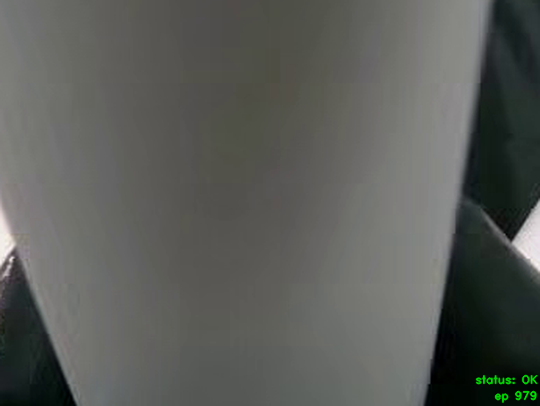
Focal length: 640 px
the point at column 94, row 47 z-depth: 4.6 centimetres
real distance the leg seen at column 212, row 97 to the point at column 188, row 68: 0.3 centimetres
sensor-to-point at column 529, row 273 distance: 7.1 centimetres
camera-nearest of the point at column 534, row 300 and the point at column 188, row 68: The point at column 188, row 68
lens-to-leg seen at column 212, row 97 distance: 4.8 centimetres
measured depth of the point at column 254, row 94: 4.8 centimetres
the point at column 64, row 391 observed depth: 6.0 centimetres
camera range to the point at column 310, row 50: 4.7 centimetres
